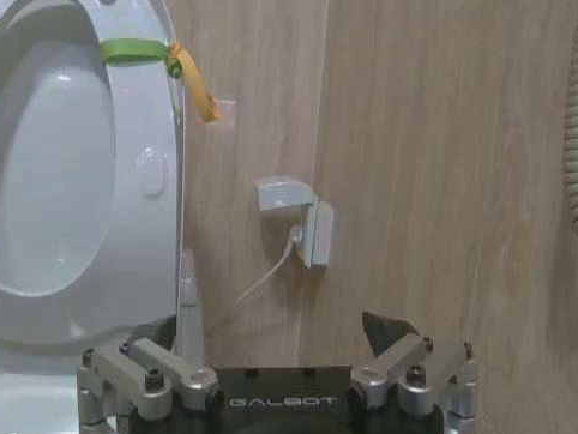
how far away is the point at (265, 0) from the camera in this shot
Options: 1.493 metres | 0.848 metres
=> 0.848 metres
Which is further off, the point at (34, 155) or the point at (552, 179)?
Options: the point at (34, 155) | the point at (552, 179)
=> the point at (34, 155)
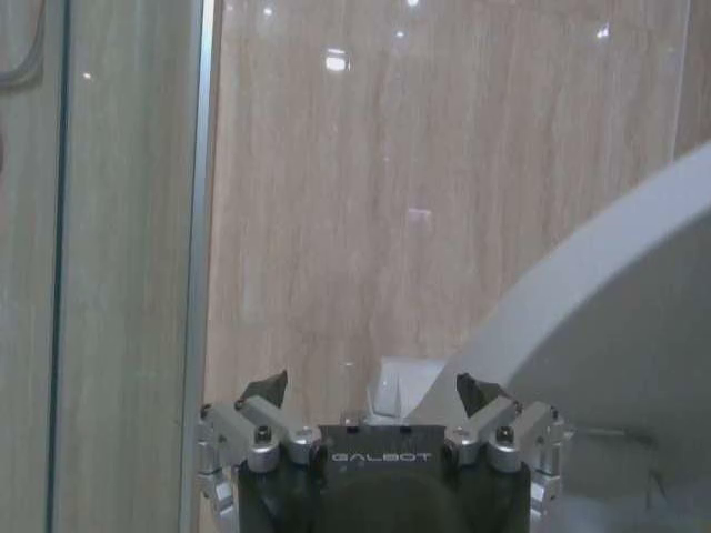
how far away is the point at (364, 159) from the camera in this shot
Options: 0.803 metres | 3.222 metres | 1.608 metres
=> 0.803 metres
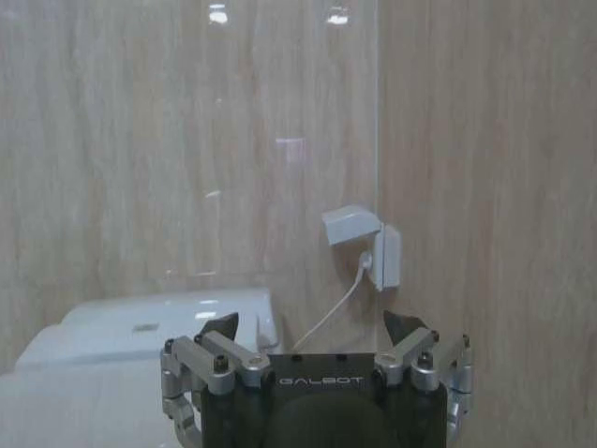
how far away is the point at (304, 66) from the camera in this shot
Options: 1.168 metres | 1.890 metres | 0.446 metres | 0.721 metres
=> 0.721 metres
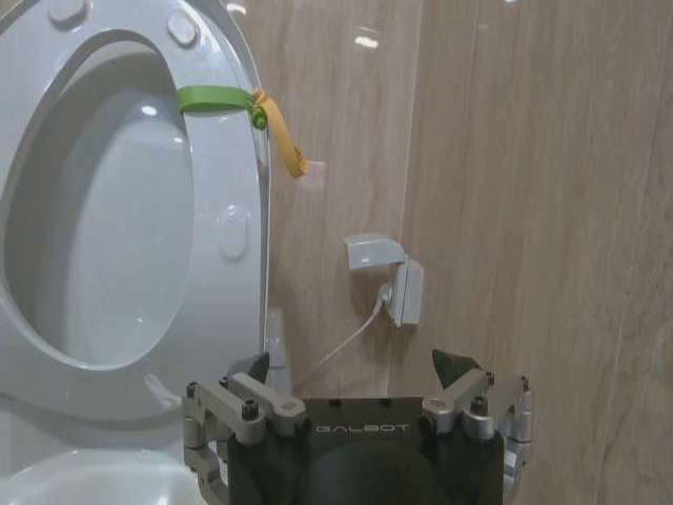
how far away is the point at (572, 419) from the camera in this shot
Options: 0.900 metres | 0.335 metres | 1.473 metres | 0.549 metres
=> 0.335 metres
